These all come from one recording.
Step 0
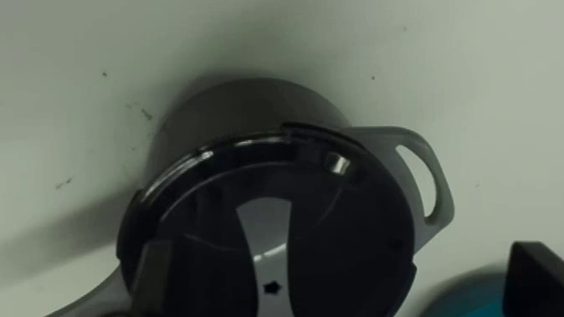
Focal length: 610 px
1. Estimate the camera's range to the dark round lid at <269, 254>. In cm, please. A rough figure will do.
23
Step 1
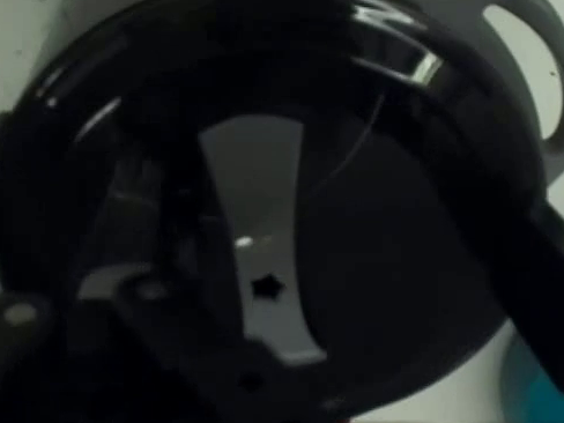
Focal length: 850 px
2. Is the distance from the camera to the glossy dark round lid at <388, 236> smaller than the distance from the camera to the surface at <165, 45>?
nope
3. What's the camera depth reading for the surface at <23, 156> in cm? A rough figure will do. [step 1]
16
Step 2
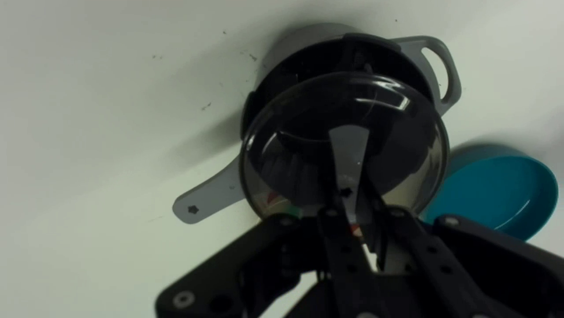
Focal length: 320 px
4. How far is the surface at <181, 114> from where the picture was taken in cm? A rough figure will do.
27
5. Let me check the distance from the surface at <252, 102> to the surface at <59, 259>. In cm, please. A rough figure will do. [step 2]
31
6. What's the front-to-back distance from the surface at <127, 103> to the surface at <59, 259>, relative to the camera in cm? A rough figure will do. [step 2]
8
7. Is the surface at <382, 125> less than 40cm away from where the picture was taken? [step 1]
yep
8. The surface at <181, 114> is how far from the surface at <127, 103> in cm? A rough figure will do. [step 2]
4
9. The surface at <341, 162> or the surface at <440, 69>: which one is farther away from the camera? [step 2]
surface at <440, 69>
